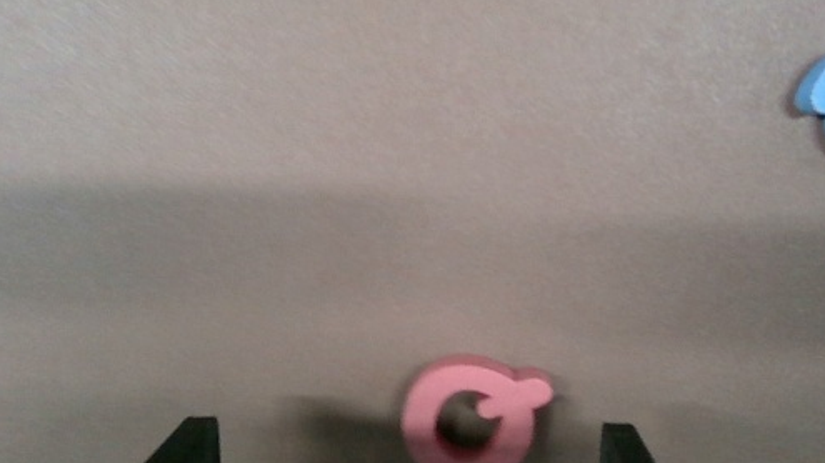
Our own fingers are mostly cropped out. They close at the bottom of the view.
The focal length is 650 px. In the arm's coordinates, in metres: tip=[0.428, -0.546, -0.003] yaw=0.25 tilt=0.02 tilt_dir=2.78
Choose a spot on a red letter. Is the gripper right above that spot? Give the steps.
Red letter: at (475, 422)
Where the gripper would land: (411, 454)
Gap right in the image ~ 0.016 m
Gap up in the image ~ 0.006 m
Image right, in the arm's axes = (cos(yaw), sin(yaw)) = (cos(0.25), sin(0.25)) = (0.969, 0.247)
Image up, in the arm's axes = (-sin(yaw), cos(yaw)) = (-0.247, 0.969)
Move = gap right * image right + gap up * image up = 0.016 * (0.969, 0.247) + 0.006 * (-0.247, 0.969) = (0.014, 0.010) m
New position = tip + move = (0.428, -0.546) + (0.014, 0.010) = (0.442, -0.536) m
Distance to move = sqrt(0.014**2 + 0.010**2) = 0.017 m
Lined up (within 0.02 m)? 0.017 < 0.02, so yes
